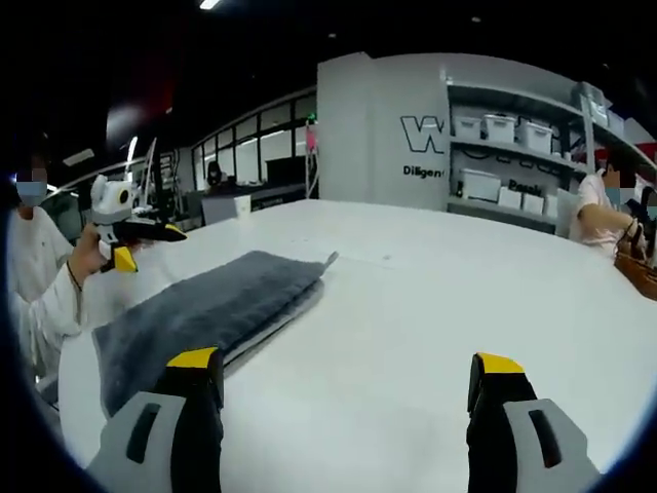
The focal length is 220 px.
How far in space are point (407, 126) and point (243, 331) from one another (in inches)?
106.57

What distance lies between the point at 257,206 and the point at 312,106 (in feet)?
7.414

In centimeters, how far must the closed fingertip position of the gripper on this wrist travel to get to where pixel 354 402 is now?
6.1

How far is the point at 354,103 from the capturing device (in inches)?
87.65

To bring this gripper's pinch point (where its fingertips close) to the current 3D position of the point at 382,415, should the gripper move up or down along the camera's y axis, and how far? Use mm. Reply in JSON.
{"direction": "down", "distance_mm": 64}

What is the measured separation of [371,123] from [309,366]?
272.6 centimetres

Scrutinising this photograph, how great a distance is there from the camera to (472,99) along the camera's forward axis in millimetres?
1482

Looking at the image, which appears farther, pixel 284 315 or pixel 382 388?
pixel 284 315

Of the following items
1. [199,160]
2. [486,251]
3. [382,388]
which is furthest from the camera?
[199,160]

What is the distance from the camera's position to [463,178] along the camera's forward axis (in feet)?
5.806

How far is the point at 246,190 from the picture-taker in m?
2.415

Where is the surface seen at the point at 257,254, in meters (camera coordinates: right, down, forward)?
(-0.153, -0.005, 0.377)

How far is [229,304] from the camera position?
9.04 inches

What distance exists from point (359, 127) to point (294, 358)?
2.747 m

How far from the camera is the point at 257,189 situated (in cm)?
244.0

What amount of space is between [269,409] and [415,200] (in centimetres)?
263.0

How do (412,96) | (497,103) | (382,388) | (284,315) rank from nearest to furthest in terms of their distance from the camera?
(382,388)
(284,315)
(497,103)
(412,96)

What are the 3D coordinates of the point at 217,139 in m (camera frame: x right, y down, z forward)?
(-3.402, -3.239, 4.615)

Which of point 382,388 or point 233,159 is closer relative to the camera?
point 382,388

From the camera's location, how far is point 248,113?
3643mm

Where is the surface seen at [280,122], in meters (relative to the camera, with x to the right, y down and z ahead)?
(-1.181, -2.637, 3.562)

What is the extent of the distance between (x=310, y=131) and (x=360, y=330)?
2.854 metres

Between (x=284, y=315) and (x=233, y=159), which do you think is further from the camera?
(x=233, y=159)

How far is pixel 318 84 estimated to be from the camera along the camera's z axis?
227.7cm

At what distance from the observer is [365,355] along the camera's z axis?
0.192 meters

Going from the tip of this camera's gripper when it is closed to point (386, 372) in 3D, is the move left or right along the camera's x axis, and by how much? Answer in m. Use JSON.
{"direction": "right", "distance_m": 0.029}

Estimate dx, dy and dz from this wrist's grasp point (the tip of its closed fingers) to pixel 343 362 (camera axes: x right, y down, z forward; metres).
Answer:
(-0.009, 0.042, 0.058)
